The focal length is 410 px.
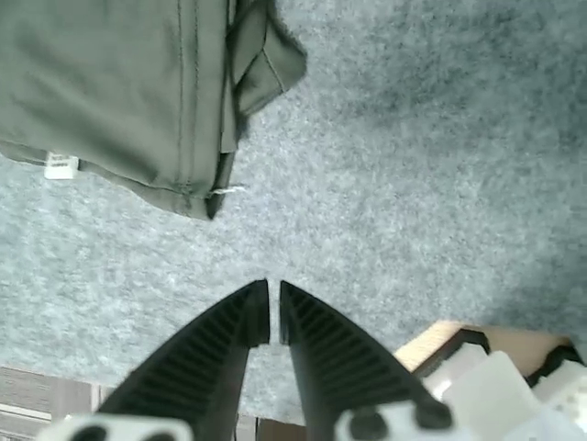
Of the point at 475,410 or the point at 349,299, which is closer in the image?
the point at 475,410

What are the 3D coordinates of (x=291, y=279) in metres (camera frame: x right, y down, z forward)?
(-0.001, 0.033, 0.234)

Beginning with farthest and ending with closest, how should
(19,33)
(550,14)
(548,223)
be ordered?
(548,223)
(550,14)
(19,33)

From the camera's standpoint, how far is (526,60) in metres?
0.190

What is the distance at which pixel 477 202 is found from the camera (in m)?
0.211

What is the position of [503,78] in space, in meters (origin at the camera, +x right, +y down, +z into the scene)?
(0.098, -0.066, 0.193)

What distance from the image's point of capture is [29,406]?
1209 millimetres

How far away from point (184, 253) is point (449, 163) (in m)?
0.150

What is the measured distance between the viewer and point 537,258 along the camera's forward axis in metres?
0.217

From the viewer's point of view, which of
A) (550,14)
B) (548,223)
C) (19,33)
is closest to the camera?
(19,33)

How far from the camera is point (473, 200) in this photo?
0.692ft

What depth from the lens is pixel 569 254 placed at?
8.46 inches

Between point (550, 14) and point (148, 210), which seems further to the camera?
point (148, 210)

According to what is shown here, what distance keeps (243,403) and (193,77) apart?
0.198 meters

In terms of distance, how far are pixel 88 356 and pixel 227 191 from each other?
5.76 inches

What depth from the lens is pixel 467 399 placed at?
0.204 metres

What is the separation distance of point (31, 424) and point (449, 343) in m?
1.419

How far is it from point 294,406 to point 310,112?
0.178m

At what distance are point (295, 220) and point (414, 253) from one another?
6.6 centimetres

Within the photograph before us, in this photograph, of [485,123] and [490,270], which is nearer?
[485,123]

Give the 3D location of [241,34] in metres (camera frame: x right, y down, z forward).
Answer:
(-0.021, -0.079, 0.175)

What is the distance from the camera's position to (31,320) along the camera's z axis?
0.845 feet

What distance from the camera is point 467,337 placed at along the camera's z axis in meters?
0.234
